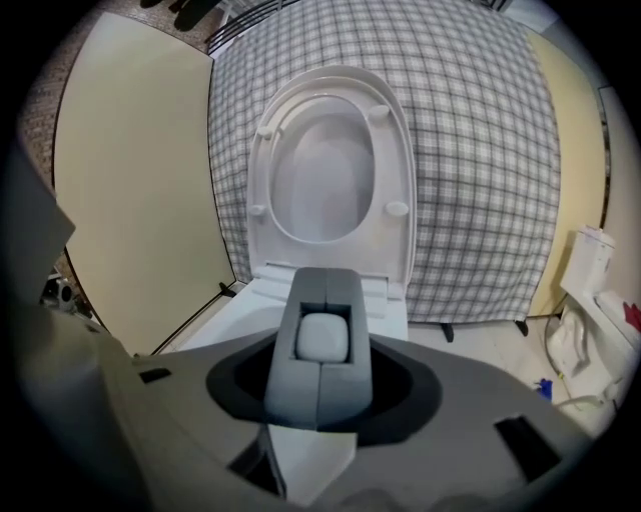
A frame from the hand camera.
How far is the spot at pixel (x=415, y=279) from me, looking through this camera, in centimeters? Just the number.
56.7
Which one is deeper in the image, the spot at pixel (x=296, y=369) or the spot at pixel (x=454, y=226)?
spot at pixel (x=454, y=226)
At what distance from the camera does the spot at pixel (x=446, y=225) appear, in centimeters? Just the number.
44.9
